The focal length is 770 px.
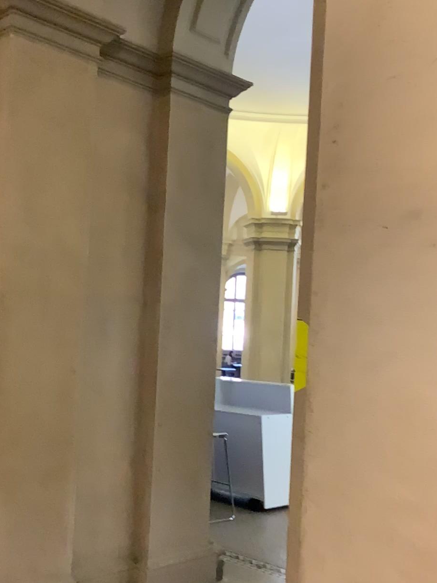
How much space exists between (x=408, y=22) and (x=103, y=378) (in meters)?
2.72

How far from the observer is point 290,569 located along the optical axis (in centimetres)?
224

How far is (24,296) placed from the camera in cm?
373

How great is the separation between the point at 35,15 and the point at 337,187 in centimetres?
226

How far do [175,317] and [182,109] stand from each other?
1236mm

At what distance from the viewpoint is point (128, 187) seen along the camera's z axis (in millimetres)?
4414

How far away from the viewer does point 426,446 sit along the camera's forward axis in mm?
1936

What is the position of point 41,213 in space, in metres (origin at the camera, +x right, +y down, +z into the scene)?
(-0.87, -0.39, 3.78)

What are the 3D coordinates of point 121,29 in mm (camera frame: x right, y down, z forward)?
(-544, -1456, 4314)

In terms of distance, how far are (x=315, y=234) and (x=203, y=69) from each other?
2.71 meters

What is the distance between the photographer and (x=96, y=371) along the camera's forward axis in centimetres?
418

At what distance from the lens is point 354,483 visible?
207 centimetres

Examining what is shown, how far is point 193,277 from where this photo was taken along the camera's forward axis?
15.2 feet

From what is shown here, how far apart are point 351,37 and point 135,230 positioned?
2457 mm

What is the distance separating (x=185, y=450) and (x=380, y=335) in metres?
2.74

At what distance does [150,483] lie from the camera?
4477mm

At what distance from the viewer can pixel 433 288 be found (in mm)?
1961

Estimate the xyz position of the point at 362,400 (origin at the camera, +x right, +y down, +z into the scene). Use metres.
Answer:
(0.39, 0.29, 2.08)
